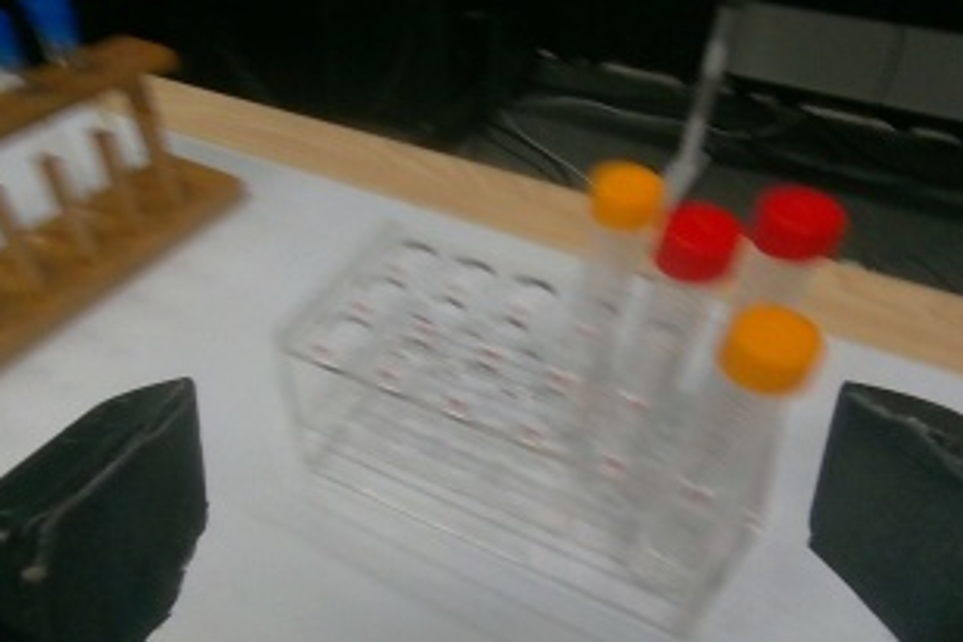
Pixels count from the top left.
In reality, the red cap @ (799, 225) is 2.2 cm wide.
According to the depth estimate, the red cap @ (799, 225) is 17.1 cm from the camera.
